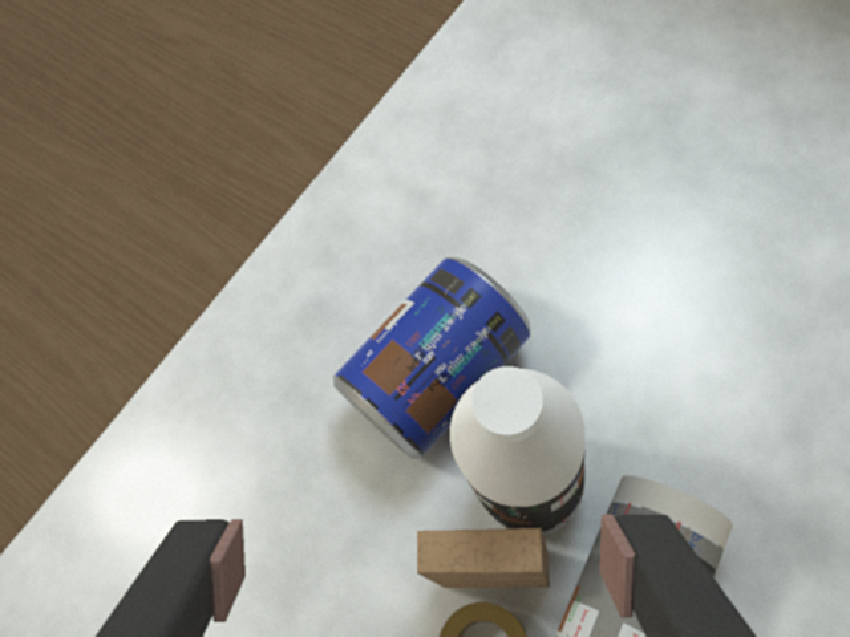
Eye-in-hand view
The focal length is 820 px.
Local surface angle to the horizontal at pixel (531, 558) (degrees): 0
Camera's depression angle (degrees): 65
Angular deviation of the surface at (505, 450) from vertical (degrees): 29
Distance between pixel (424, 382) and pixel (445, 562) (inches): 4.2
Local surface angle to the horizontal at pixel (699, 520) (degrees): 25
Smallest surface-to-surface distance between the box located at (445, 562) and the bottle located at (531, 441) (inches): 0.3
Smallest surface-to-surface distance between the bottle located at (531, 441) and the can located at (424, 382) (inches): 0.8
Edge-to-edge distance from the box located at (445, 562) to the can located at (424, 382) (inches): 2.1
